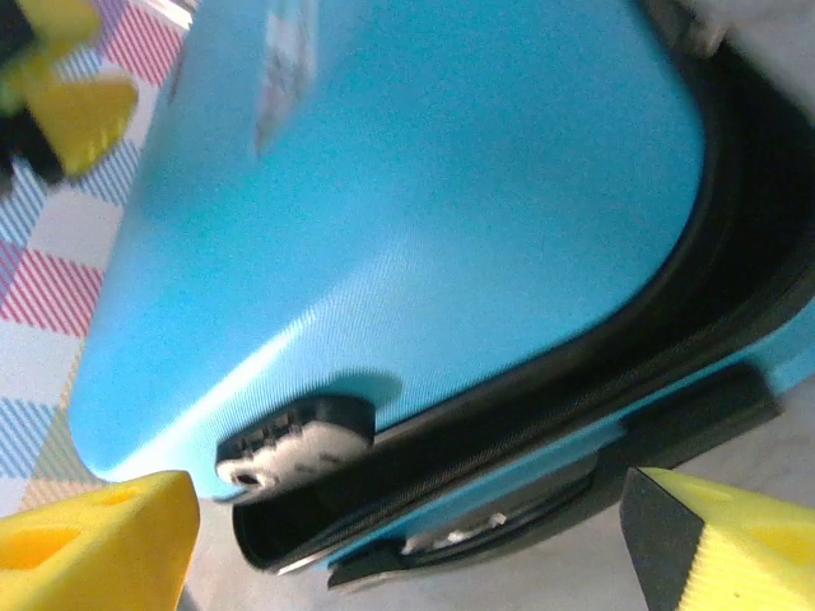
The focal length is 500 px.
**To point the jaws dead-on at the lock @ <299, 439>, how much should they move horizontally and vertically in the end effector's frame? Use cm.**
3.6 cm left, 4.3 cm down.

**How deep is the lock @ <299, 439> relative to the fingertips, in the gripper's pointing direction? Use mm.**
64 mm.

